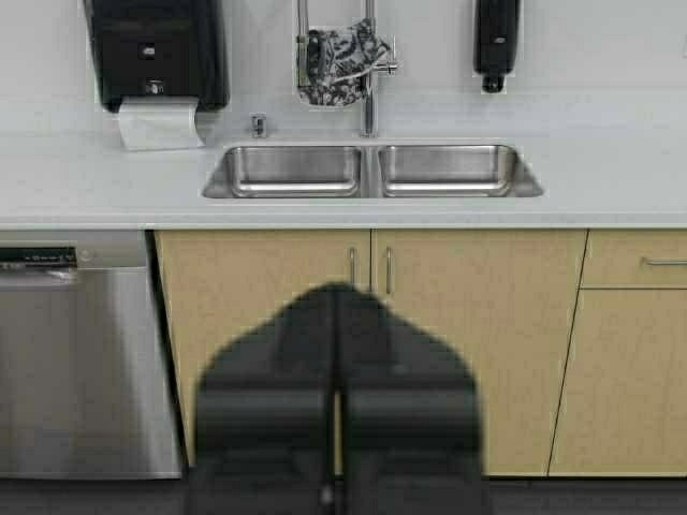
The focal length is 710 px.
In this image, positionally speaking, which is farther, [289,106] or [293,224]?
[289,106]

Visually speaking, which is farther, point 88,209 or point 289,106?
point 289,106

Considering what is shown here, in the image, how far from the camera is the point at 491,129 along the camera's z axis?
1.823 m

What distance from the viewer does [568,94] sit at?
1787 millimetres

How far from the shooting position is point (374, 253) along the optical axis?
1.420m

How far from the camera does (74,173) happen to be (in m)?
1.579

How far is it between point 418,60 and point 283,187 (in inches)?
17.95

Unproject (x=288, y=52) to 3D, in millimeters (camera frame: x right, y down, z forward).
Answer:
(-142, -559, 1758)

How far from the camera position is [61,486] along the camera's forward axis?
1761 millimetres

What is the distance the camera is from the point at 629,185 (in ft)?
4.817

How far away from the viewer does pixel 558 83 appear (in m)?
1.774

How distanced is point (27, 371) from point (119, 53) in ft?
2.432

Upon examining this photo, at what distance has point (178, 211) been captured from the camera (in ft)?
4.523

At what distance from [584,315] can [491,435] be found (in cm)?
35.1

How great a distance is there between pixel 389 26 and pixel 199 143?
538mm

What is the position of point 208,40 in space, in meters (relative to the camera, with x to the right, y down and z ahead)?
(-0.309, -0.537, 1.605)

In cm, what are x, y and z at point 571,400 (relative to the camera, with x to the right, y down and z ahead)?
(50.1, 27.4, 157.3)

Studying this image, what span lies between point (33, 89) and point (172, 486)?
1066mm

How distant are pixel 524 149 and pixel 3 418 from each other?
1362 mm

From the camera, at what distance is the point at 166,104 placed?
1660mm
